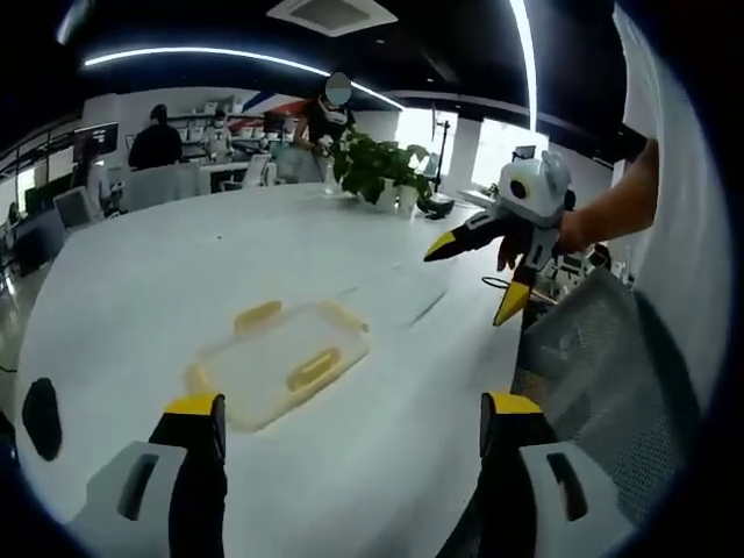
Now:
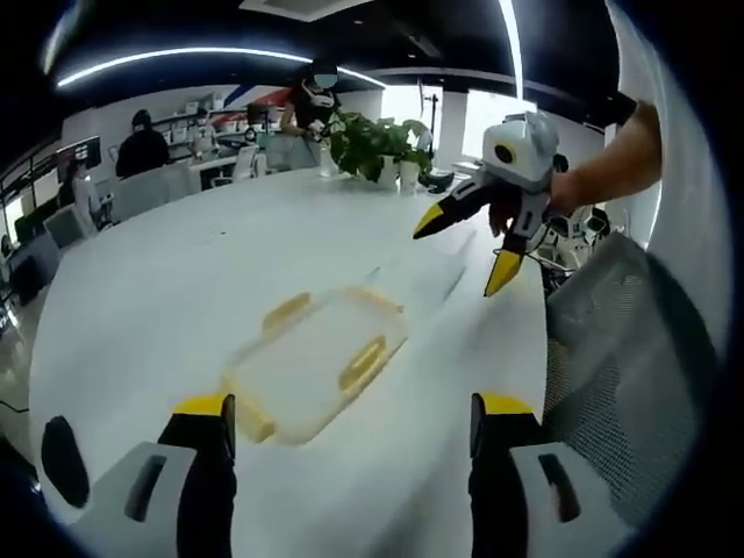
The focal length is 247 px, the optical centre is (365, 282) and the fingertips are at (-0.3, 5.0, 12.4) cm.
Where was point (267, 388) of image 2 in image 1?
[229, 381]
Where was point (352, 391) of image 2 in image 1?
[301, 394]
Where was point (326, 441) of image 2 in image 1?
[273, 433]
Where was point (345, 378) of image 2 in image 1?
[294, 381]
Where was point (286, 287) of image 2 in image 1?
[265, 295]
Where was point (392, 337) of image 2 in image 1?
[350, 352]
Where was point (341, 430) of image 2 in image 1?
[287, 427]
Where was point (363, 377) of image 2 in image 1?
[314, 383]
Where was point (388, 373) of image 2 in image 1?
[340, 384]
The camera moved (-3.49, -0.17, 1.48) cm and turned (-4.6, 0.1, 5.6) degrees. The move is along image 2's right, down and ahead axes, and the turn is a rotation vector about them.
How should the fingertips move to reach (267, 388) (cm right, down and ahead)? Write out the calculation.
In image 1: (229, 381)
Lens distortion: too large to triangulate
Depth ≈ 18.5 cm
Right of the camera ≈ -8.4 cm
Down from the camera ≈ 9.1 cm
From the fingertips = (right, down, depth) - fingertips = (-8.4, 9.1, 18.5) - (-0.3, 5.0, 12.4) = (-8.1, 4.1, 6.1) cm
Between the fingers? no
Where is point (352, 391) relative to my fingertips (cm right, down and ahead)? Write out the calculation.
In image 1: (301, 394)
Lens distortion: too large to triangulate
Depth ≈ 18.5 cm
Right of the camera ≈ -1.0 cm
Down from the camera ≈ 8.8 cm
From the fingertips = (right, down, depth) - fingertips = (-1.0, 8.8, 18.5) - (-0.3, 5.0, 12.4) = (-0.7, 3.8, 6.1) cm
Between the fingers? no
